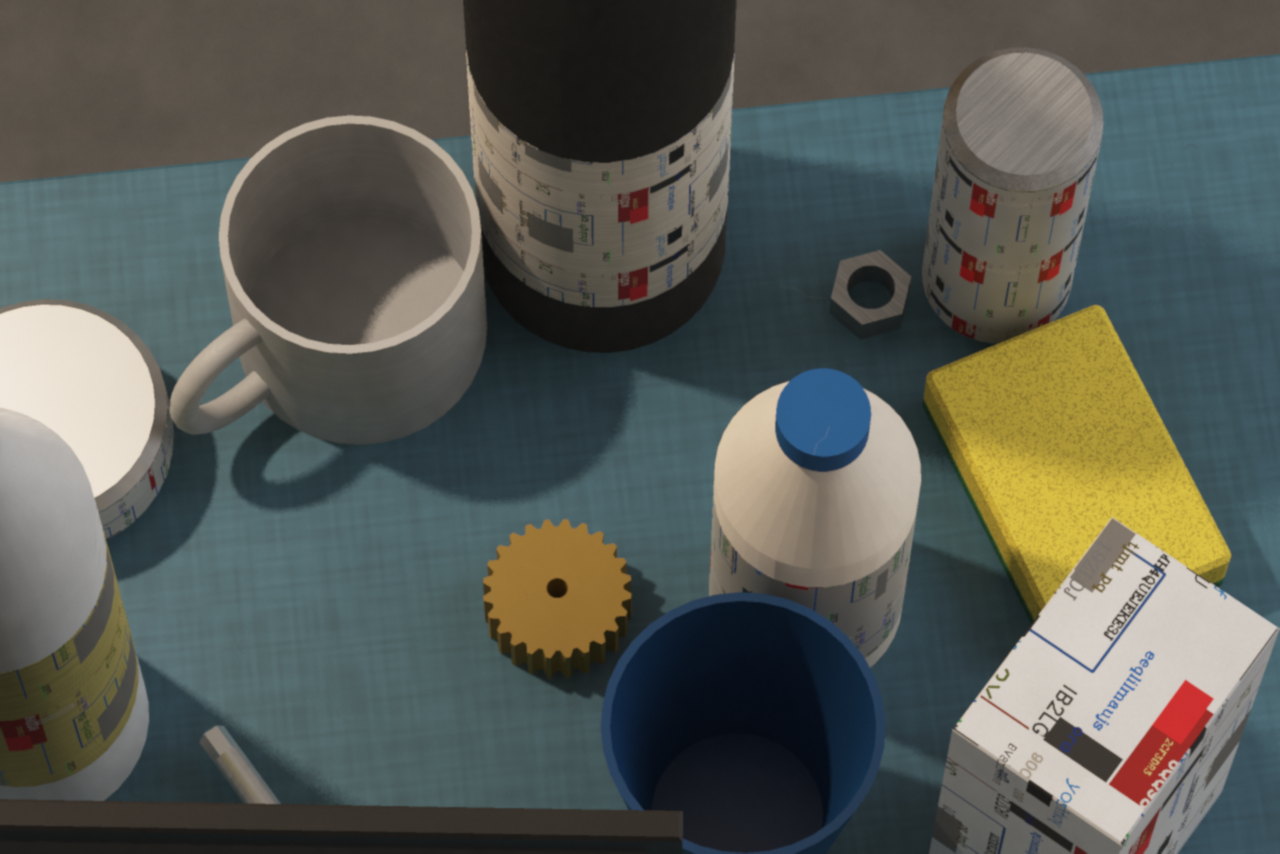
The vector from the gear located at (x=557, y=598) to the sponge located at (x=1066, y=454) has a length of 18 centimetres.
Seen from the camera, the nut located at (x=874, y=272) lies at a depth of 174 centimetres.
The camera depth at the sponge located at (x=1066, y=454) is 170 centimetres.
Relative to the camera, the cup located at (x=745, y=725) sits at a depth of 167 centimetres.
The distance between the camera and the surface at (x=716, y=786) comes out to 167 centimetres.
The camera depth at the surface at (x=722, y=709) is 166 centimetres.
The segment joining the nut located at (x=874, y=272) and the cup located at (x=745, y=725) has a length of 18 centimetres.
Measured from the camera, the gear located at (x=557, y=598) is 168 centimetres away.
